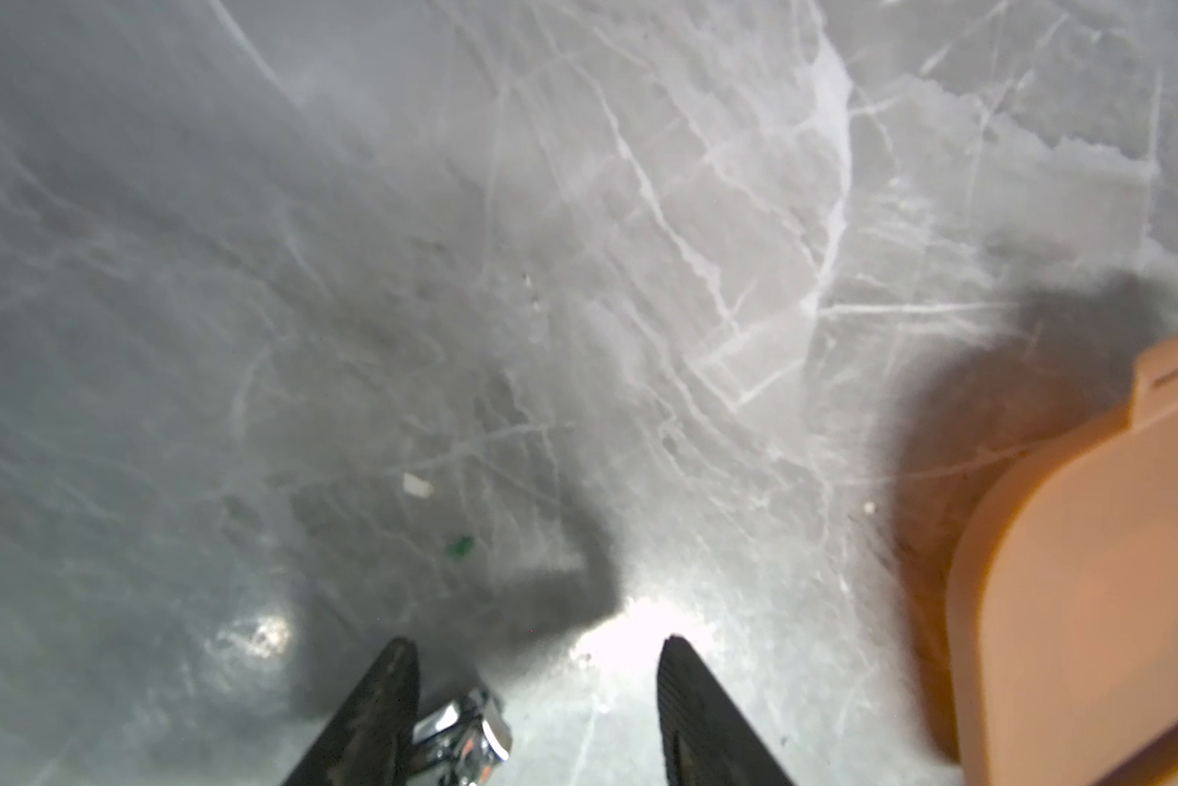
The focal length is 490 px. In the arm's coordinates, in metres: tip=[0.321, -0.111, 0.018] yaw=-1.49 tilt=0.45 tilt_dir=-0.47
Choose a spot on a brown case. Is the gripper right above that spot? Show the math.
Brown case: pixel (1108, 587)
Where the gripper would land: (540, 642)
Gap right in the picture ~ 0.132 m
Gap up in the picture ~ 0.004 m
Picture right, in the arm's axes = (cos(yaw), sin(yaw)) = (cos(-1.49), sin(-1.49)) = (0.081, -0.997)
Picture up, in the arm's axes = (-sin(yaw), cos(yaw)) = (0.997, 0.081)
Move = gap right * picture right + gap up * picture up = 0.132 * (0.081, -0.997) + 0.004 * (0.997, 0.081) = (0.015, -0.131) m
Target = tip + move = (0.321, -0.111) + (0.015, -0.131) = (0.336, -0.242) m
Distance to move = sqrt(0.015**2 + (-0.131)**2) = 0.132 m
Lined up (within 0.02 m)? 0.132 >= 0.02, so no
